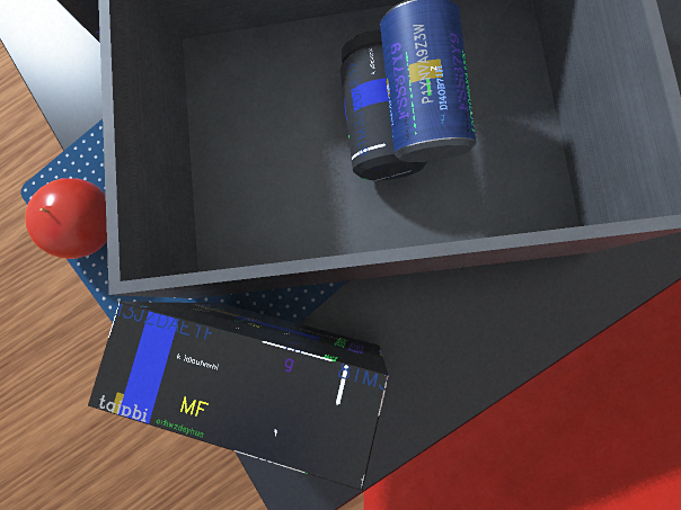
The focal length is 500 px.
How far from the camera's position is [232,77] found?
0.530 metres

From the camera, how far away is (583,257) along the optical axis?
0.495 m

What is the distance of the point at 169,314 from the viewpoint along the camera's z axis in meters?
0.296

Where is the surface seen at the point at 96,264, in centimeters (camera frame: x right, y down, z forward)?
(-26.1, 0.9, 52.0)

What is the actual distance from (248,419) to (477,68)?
41.9cm

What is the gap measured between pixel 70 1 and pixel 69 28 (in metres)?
0.116

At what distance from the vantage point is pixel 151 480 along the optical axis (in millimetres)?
1116

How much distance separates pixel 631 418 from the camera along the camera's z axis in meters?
0.619

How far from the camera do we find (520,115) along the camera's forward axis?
508 mm

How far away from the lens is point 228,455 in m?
1.113

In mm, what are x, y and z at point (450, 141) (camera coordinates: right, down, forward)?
(84, -88, 380)

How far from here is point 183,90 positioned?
0.521m
